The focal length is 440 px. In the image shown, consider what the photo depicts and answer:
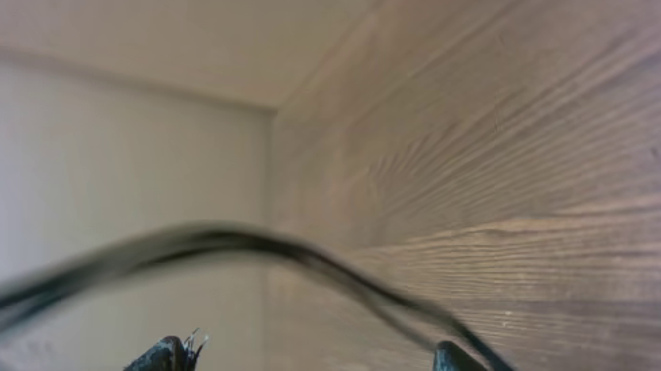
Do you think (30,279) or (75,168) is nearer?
(30,279)

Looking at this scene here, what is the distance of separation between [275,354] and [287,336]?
0.085 meters

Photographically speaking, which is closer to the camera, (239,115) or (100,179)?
(100,179)

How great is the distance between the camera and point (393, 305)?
1.833 ft

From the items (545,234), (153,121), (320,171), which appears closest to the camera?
(545,234)

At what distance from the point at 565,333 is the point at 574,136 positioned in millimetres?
159

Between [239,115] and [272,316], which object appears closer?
[272,316]

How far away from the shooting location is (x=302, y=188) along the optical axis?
0.878 meters

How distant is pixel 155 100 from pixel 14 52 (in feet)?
0.958

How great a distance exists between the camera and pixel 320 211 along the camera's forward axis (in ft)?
2.598

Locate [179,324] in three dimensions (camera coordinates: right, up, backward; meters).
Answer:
(-0.328, -0.301, -0.933)

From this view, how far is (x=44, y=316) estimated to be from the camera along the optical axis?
839mm

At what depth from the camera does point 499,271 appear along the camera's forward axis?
1.361 ft

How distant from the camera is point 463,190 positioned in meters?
0.468

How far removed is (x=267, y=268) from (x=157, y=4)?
59.3 centimetres

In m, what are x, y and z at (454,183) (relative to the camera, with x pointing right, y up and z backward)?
(0.134, 0.002, -0.482)

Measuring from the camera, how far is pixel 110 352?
86.7 cm

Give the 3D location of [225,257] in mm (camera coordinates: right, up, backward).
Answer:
(-244, -169, -1011)

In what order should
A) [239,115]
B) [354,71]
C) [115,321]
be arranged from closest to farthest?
[354,71]
[115,321]
[239,115]

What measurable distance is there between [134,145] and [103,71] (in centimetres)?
17.5

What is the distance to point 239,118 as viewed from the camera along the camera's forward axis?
3.646 ft

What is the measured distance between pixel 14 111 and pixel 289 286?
684 millimetres

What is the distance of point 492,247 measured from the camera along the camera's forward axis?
1.394 ft
